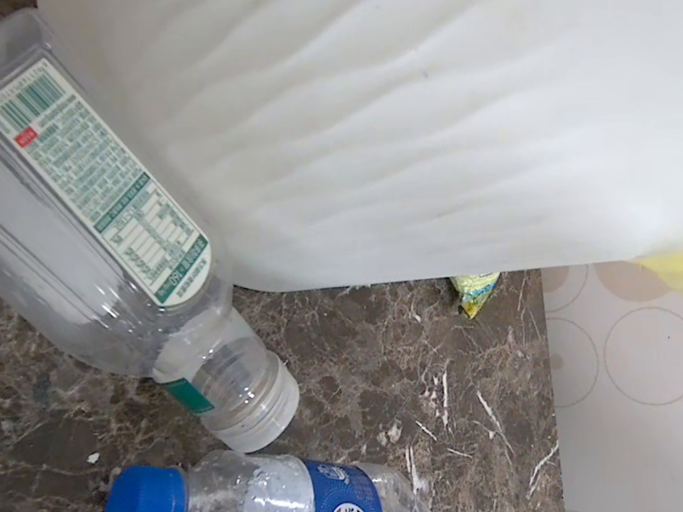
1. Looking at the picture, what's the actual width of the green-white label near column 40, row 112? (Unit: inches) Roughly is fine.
approximately 1 inch
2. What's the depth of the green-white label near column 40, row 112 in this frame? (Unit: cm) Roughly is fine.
approximately 16 centimetres
